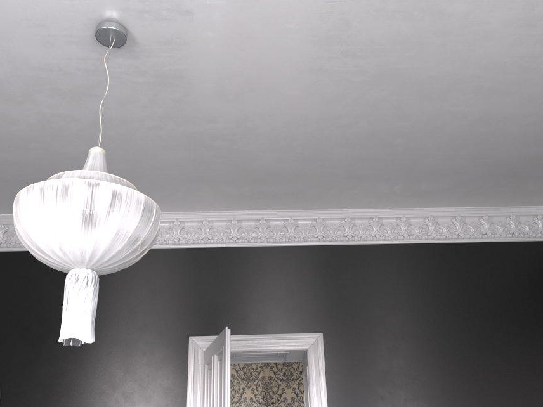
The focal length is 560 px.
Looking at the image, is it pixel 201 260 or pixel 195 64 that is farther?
pixel 201 260

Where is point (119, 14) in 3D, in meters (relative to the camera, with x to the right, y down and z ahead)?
(-0.96, -1.20, 3.61)

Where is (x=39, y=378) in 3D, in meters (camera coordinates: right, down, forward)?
(-2.32, 1.75, 5.63)

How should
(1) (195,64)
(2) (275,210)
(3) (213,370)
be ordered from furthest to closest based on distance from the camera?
(2) (275,210) → (3) (213,370) → (1) (195,64)

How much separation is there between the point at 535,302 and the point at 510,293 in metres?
0.28

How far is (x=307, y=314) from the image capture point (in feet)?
19.6

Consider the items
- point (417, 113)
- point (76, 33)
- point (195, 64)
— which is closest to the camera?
point (76, 33)

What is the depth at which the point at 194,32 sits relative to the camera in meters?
3.78

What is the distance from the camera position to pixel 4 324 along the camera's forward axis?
5.86 metres

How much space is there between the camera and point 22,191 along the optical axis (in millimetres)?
2901

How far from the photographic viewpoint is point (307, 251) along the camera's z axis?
628 cm

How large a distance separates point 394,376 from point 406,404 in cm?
29

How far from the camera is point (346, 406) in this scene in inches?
220

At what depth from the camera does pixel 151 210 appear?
3.04 metres

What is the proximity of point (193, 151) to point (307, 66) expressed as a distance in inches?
59.7

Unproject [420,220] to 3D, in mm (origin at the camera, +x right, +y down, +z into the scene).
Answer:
(1716, 193, 6424)

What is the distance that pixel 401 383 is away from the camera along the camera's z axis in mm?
5683

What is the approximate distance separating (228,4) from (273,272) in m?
3.31

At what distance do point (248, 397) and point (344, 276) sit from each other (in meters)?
8.90

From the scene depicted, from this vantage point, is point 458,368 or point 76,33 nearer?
point 76,33

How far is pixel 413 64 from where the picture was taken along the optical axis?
13.5 feet

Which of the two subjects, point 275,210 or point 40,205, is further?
point 275,210

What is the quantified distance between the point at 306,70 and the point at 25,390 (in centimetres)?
416
